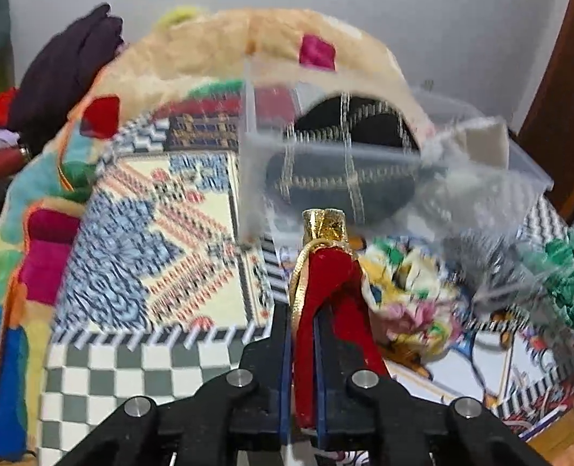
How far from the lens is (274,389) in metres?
0.073

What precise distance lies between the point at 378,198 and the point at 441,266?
77 mm

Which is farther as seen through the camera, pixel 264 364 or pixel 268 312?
pixel 268 312

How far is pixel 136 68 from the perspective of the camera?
0.588m

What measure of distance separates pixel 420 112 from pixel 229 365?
331mm

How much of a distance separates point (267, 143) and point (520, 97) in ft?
7.976

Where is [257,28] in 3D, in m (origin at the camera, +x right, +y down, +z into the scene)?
(-0.069, -0.439, 0.618)

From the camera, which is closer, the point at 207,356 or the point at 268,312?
the point at 207,356

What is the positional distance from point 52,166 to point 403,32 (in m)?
1.643

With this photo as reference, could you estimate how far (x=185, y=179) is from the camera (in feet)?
0.849

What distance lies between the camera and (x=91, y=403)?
126mm

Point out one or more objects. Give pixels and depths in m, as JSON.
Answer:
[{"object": "red velvet pouch", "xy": [331, 281], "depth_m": 0.116}]

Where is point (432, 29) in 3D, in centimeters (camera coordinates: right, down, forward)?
(75.0, -107.5, 138.3)

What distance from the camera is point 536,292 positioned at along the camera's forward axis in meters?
0.184

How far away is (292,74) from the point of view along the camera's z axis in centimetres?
59.5

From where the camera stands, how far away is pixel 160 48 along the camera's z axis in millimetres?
613

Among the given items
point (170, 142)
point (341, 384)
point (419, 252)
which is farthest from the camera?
point (170, 142)

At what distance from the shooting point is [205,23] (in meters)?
0.623
